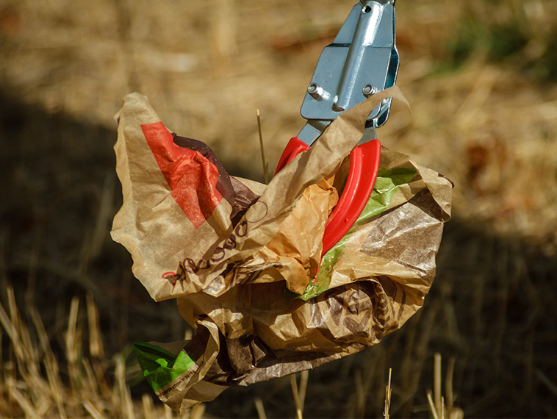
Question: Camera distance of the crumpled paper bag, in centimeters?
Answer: 35.4

